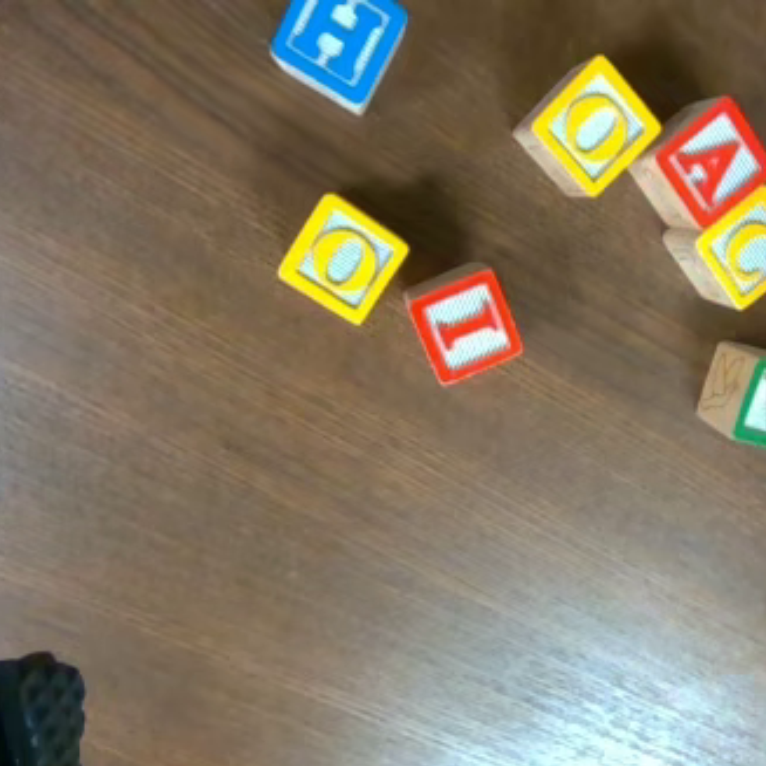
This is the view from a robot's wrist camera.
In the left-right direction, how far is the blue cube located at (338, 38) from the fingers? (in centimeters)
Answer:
Estimate: 3.3 centimeters to the left.
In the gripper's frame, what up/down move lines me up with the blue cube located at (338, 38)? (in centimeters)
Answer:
It's 7.6 centimeters up in the gripper's frame.
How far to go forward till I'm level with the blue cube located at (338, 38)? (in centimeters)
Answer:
Estimated 17.2 centimeters.
